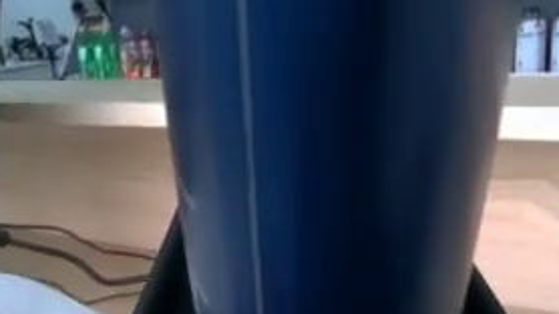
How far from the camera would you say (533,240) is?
0.499 metres

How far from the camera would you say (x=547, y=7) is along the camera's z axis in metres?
1.937

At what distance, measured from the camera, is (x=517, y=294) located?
1.692 ft

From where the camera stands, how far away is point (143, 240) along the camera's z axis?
2.105ft

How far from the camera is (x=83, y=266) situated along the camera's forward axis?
60.1cm

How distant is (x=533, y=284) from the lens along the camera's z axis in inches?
19.97

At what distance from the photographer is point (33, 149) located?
2.263 ft
